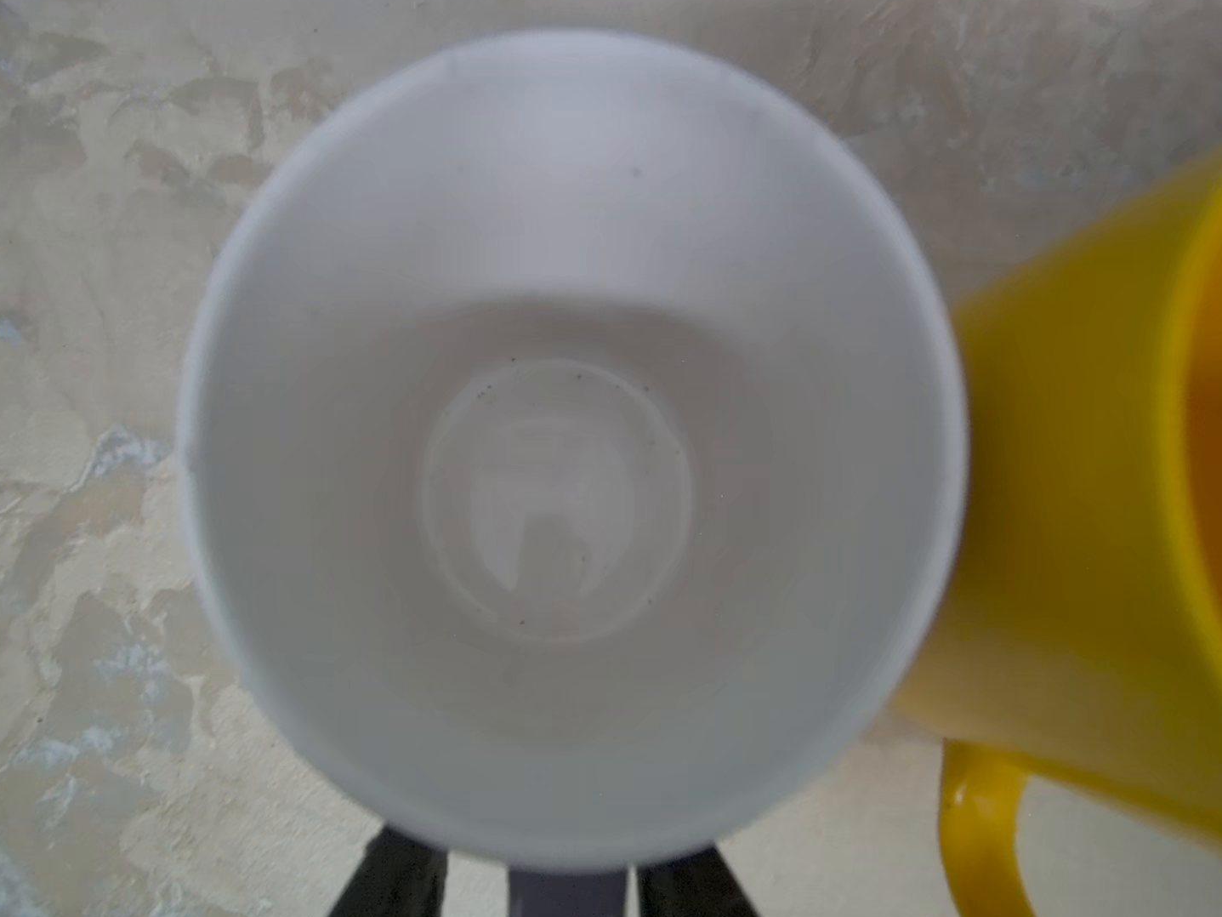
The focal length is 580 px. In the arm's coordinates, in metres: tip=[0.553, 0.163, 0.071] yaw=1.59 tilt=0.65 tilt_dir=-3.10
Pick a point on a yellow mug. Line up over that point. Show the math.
Yellow mug: pixel (1144, 660)
Going straight down, the gripper lands at: (536, 805)
Offset right in the image ≈ 0.058 m
Offset up in the image ≈ 0.026 m
Image right, in the arm's axes = (cos(yaw), sin(yaw)) = (cos(1.59), sin(1.59)) = (-0.019, 1.000)
Image up, in the arm's axes = (-sin(yaw), cos(yaw)) = (-1.000, -0.019)
Move = offset right × image right + offset up × image up = 0.058 × (-0.019, 1.000) + 0.026 × (-1.000, -0.019) = (-0.027, 0.058) m
New position = tip + move = (0.553, 0.163) + (-0.027, 0.058) = (0.526, 0.221) m
Length of the move = √((-0.027)² + 0.058²) = 0.064 m
Lined up already (within 0.02 m)? 0.064 ≥ 0.02, so no
